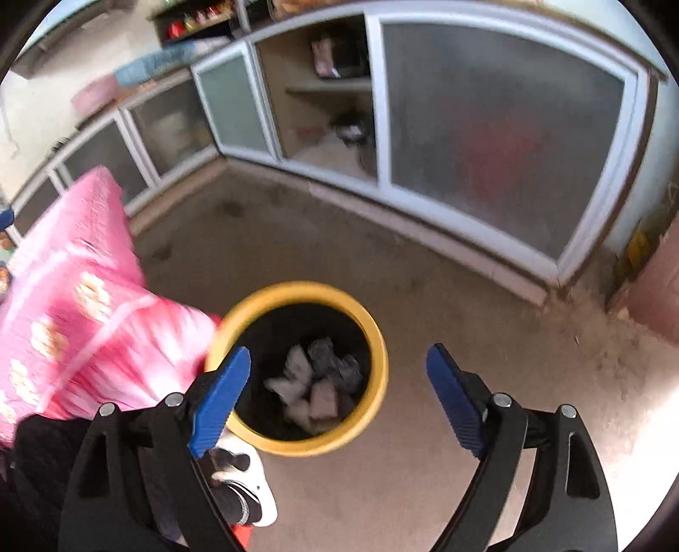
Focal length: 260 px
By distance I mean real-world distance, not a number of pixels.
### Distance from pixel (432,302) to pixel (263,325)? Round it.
Around 18 inches.

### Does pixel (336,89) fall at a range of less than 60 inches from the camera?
Yes.

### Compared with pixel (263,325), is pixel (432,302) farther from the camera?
Yes.

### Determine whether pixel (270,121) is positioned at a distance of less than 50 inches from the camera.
Yes.

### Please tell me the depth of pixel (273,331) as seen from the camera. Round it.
Its depth is about 19 inches.

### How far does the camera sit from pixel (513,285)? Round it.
About 26 inches.

